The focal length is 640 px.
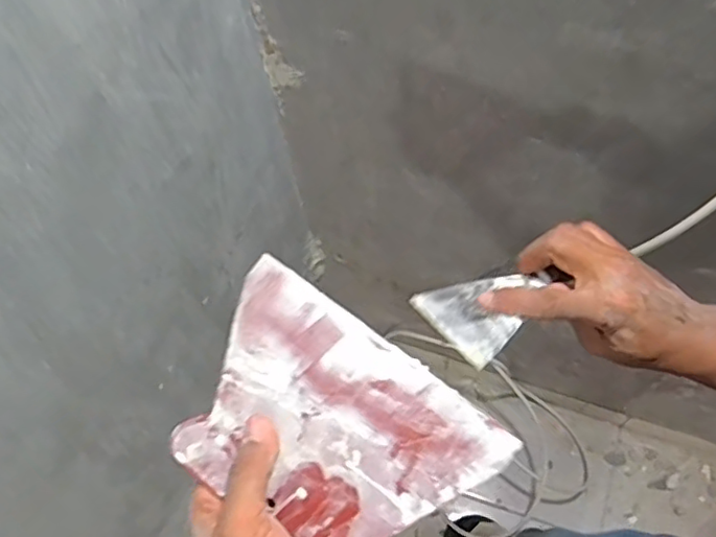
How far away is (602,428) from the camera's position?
141.2cm

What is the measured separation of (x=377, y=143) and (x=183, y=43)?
0.294 metres

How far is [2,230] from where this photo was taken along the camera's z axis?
46.8cm

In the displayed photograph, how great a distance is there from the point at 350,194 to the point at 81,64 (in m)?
0.520

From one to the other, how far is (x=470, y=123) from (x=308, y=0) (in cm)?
22.2

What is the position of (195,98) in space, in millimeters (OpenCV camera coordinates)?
(-163, -172, 663)

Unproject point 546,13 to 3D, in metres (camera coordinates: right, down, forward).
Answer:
(0.170, -0.230, 0.578)

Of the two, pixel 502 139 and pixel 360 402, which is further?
pixel 502 139

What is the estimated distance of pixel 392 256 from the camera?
1.105 metres

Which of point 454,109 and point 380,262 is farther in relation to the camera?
point 380,262

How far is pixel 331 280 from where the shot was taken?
49.25 inches

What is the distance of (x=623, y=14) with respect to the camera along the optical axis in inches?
21.51

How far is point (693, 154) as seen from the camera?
26.19 inches

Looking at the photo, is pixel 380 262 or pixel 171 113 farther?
pixel 380 262

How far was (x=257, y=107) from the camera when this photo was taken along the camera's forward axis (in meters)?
0.811

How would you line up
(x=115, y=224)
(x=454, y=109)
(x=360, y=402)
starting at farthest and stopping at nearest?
(x=454, y=109)
(x=115, y=224)
(x=360, y=402)

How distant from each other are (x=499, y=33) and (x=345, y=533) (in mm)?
484

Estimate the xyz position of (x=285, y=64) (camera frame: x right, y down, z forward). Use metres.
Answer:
(-0.084, -0.240, 0.766)

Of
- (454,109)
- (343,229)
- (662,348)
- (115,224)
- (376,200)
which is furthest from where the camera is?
(343,229)

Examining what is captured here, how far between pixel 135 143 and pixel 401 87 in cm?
30.0

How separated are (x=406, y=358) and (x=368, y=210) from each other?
2.186ft

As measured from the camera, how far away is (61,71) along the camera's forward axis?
479 millimetres

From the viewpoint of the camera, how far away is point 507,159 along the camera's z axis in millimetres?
769
